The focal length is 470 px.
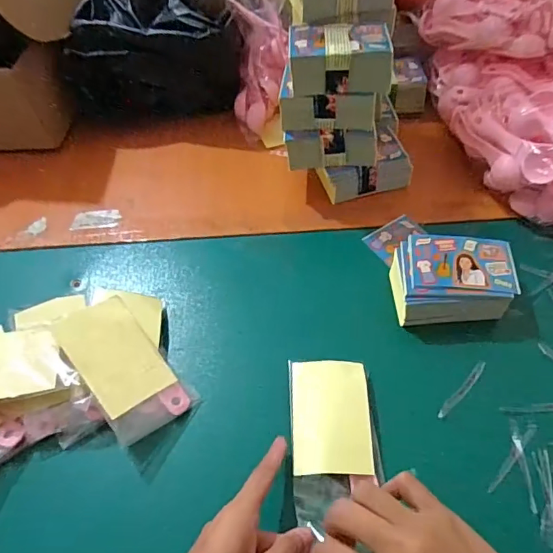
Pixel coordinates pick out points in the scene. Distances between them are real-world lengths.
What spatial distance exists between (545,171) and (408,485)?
33.6cm

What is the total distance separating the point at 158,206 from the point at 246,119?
158 mm

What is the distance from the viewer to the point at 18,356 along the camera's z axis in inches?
15.16

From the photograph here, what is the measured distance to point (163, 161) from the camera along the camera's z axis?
564mm

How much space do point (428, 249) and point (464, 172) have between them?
17.7cm

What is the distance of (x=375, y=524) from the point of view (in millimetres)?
254

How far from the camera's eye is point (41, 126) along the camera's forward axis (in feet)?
1.930

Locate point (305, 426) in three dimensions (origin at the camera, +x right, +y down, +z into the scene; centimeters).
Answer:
(2.3, 11.6, 36.2)

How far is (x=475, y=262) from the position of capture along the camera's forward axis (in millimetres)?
415

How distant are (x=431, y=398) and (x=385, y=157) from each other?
0.841 ft

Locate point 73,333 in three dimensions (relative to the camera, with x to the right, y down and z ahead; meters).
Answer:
(-0.161, 0.046, 0.387)

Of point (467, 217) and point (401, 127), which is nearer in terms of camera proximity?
point (467, 217)

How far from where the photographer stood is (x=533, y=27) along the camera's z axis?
493mm

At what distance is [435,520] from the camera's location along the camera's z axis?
0.256 m

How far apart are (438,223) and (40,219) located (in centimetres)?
42.9

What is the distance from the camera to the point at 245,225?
1.686ft

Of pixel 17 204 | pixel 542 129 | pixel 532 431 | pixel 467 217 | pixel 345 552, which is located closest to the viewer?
pixel 345 552

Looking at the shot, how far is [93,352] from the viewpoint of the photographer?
1.249 feet

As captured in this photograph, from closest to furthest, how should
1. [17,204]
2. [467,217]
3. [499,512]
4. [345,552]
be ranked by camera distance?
[345,552], [499,512], [467,217], [17,204]

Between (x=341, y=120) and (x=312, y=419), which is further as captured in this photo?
(x=341, y=120)

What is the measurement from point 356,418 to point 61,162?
0.469m

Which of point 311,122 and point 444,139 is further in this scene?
point 444,139

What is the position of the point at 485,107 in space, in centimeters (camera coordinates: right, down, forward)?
(22.2, -18.0, 49.7)
